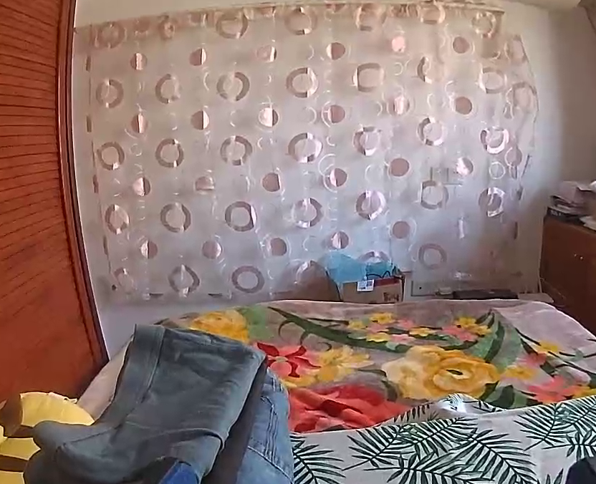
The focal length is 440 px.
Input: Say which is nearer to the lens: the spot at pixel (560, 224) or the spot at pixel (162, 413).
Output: spot at pixel (162, 413)
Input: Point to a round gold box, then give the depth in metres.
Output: not visible
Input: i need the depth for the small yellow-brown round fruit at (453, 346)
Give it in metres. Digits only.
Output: no small yellow-brown round fruit visible
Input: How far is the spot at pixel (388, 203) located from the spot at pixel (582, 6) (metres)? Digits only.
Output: 1.60
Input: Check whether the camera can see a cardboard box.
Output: yes
